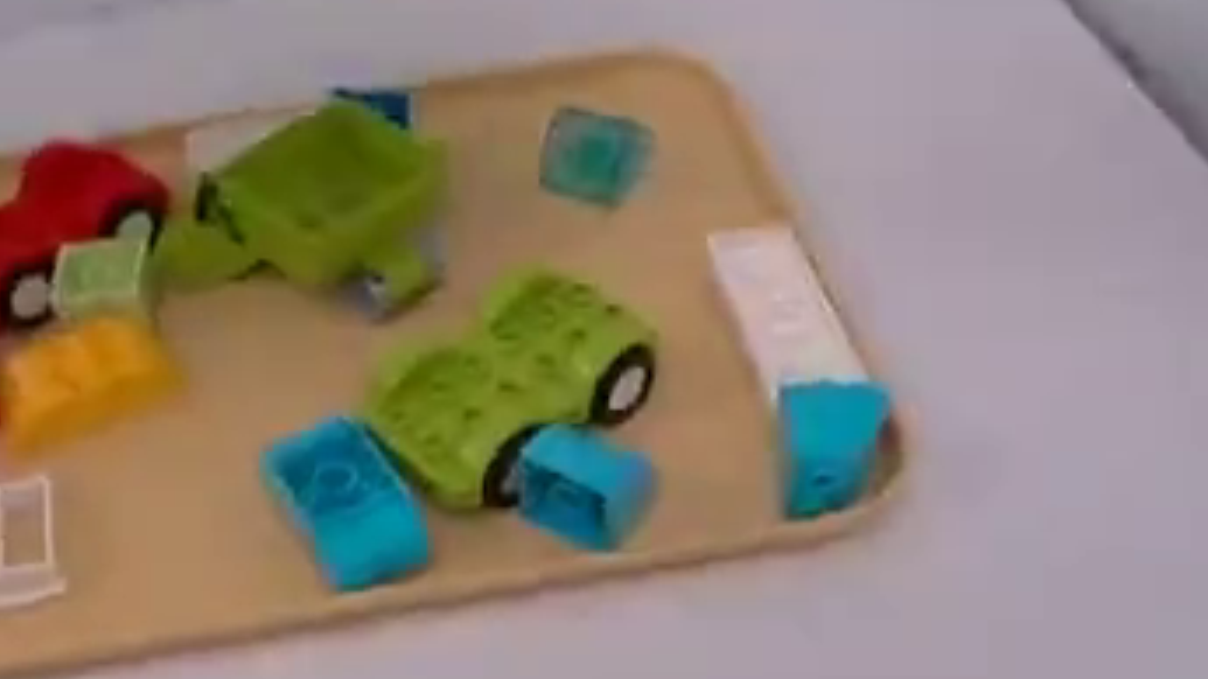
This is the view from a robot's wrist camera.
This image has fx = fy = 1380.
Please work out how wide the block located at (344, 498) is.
3.5 cm

